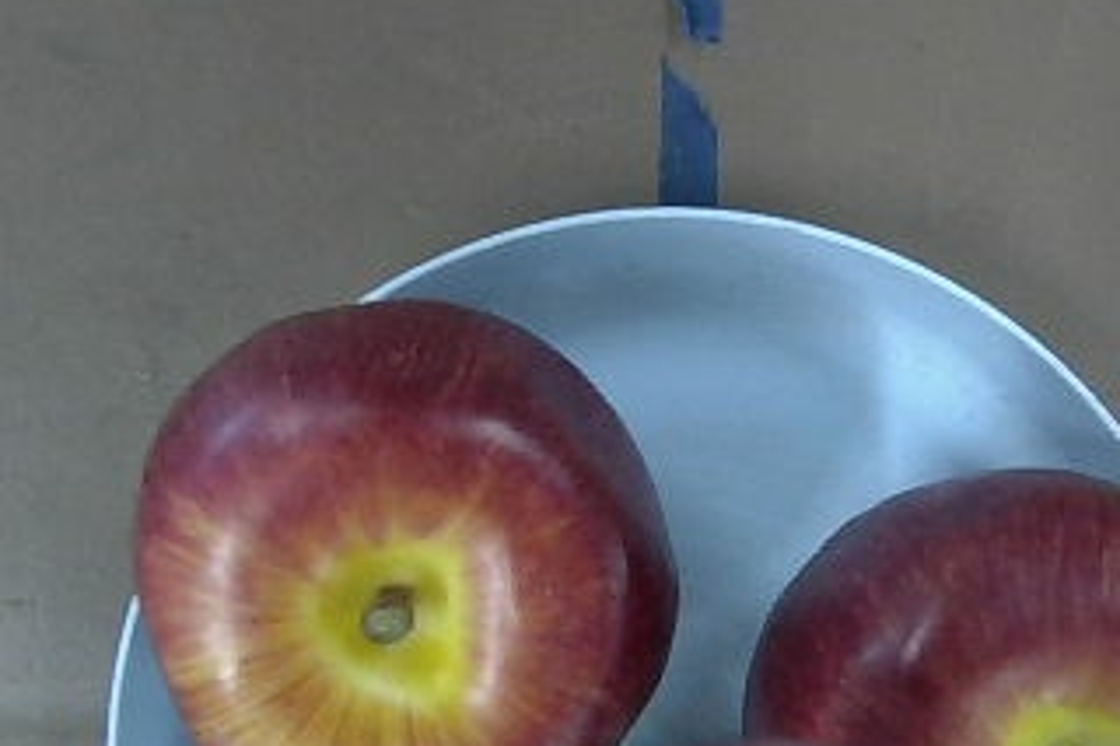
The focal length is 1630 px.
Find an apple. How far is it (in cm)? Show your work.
Position in the image: (411, 576)
Opposite edges: (160, 655), (651, 491)
Size in pixels = √((651 − 160)² + (655 − 491)²) = 518 px
True size ≈ 6.9 cm
Depth = focal length × true size / size in pixels = 1630 × 6.9 / 518 = 21.7 cm
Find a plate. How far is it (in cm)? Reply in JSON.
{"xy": [799, 373], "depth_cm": 27.3}
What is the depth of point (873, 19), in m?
0.275
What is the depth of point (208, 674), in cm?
21.2
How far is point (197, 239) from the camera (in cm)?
27.8
